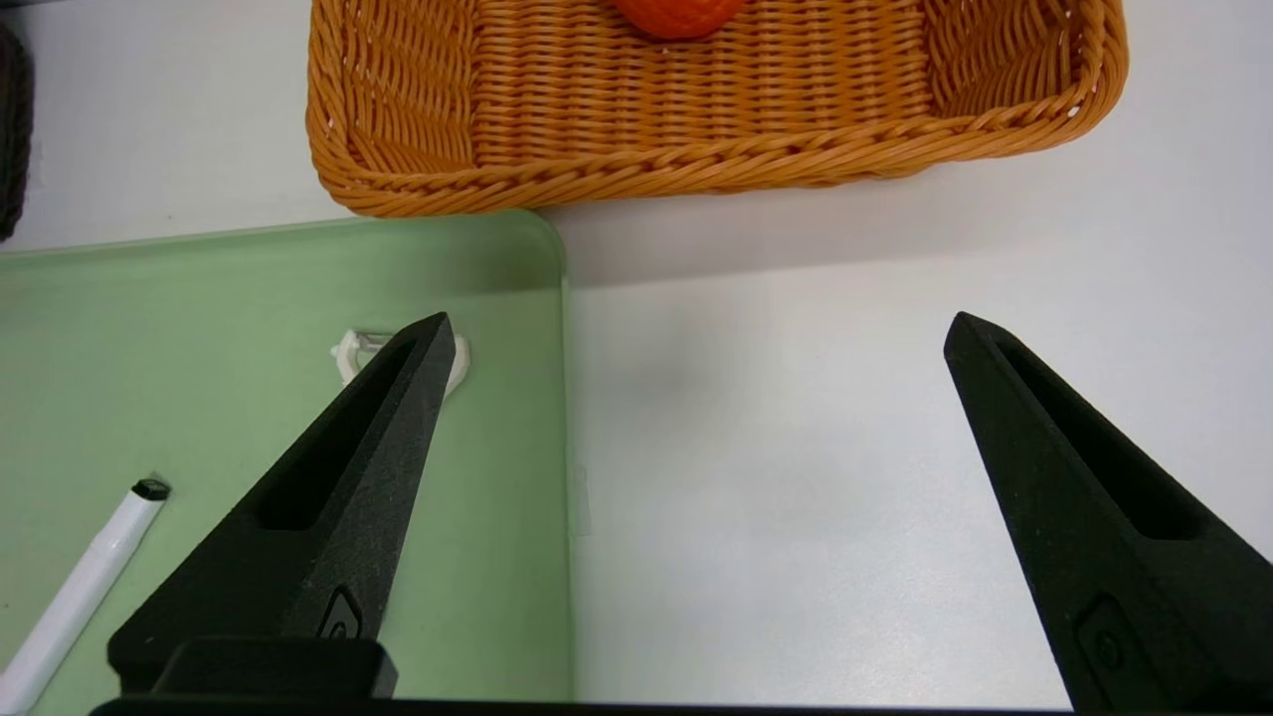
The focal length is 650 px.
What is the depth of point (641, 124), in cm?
31.4
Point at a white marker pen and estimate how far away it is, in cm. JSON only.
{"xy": [90, 580], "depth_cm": 30.0}
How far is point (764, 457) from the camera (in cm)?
29.0
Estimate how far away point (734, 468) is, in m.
0.29
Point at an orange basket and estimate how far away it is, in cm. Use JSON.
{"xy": [497, 102], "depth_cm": 32.6}
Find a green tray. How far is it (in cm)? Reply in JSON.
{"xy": [170, 379], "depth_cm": 33.1}
